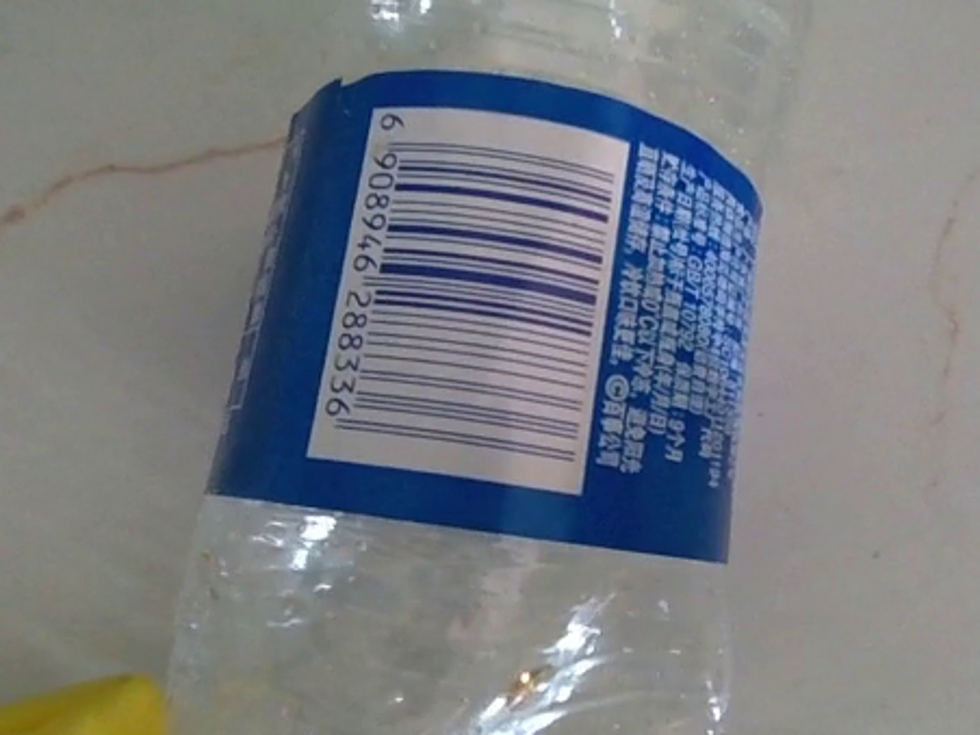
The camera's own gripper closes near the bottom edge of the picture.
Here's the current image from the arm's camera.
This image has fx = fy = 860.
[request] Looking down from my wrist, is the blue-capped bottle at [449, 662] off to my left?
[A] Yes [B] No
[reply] [A] Yes
